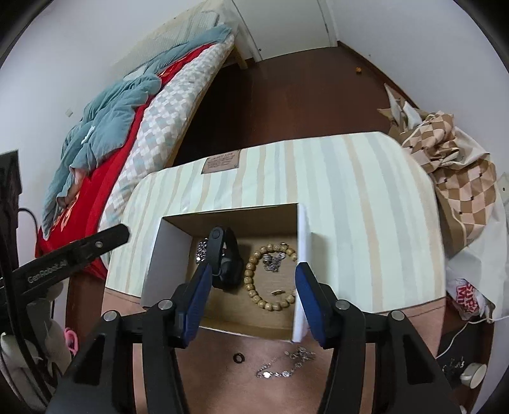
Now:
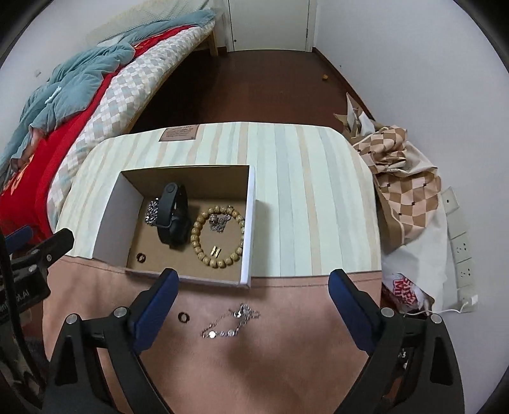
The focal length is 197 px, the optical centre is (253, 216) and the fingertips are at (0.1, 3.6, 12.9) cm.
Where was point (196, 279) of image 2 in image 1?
[249, 331]
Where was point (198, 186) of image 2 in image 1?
[247, 225]
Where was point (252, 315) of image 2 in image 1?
[308, 357]
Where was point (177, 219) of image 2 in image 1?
[228, 261]
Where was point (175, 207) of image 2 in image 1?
[224, 251]
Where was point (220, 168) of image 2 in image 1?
[267, 209]
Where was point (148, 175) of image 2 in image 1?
[192, 218]
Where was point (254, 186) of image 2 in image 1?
[306, 227]
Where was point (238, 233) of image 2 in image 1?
[293, 274]
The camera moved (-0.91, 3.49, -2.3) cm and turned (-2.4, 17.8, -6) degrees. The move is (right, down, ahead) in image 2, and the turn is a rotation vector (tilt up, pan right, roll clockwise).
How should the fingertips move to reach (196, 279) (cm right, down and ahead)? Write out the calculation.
In image 1: (249, 331)
Lens distortion: too large to triangulate
Estimated depth ≈ 15.5 cm
Right of the camera ≈ -4.8 cm
Down from the camera ≈ 5.3 cm
From the fingertips = (right, down, depth) − fingertips = (-4.8, 5.3, 15.5) − (0.1, 3.6, 12.9) = (-4.9, 1.7, 2.6) cm
Between the fingers? no
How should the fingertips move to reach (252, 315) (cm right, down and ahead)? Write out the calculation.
In image 1: (308, 357)
Lens distortion: too large to triangulate
Estimated depth ≈ 20.4 cm
Right of the camera ≈ -0.1 cm
Down from the camera ≈ 11.3 cm
From the fingertips = (right, down, depth) − fingertips = (-0.1, 11.3, 20.4) − (0.1, 3.6, 12.9) = (-0.2, 7.7, 7.5) cm
Between the fingers? no
